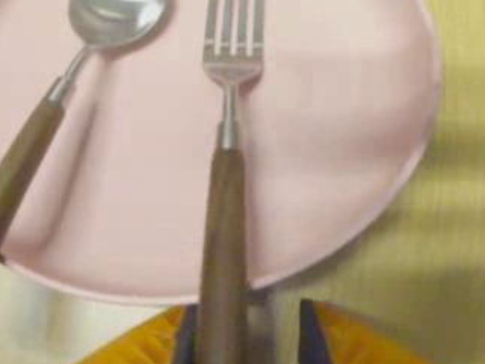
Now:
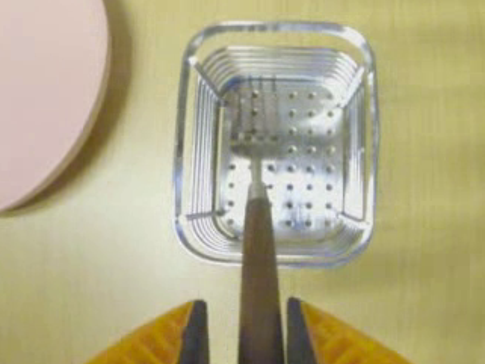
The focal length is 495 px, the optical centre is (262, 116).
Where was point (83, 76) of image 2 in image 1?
[362, 90]
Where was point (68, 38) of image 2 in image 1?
[331, 34]
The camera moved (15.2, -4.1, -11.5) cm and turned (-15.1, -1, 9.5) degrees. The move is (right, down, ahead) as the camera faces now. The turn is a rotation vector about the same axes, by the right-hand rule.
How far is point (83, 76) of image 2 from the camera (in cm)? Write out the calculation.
In image 1: (362, 90)
Lens distortion: too large to triangulate
Depth ≈ 30.3 cm
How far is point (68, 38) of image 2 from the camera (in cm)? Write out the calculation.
In image 1: (331, 34)
Lens distortion: too large to triangulate
Depth ≈ 31.0 cm
